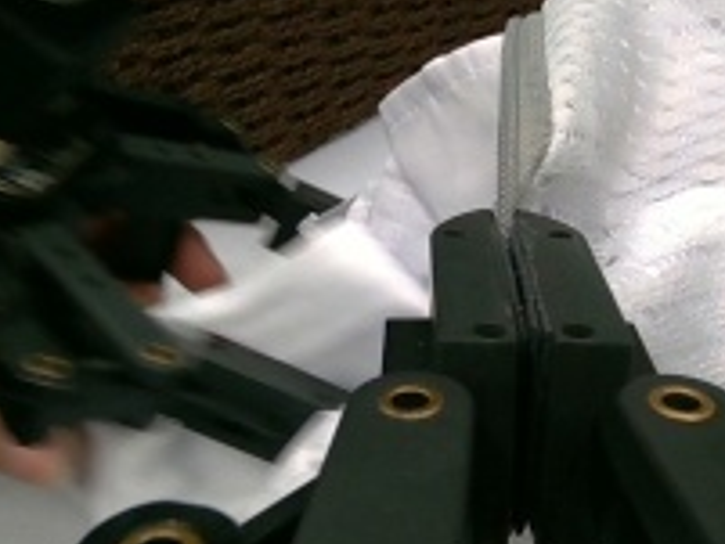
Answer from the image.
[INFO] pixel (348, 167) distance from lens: 37 cm
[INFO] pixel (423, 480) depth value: 6 cm
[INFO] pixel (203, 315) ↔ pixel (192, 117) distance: 7 cm
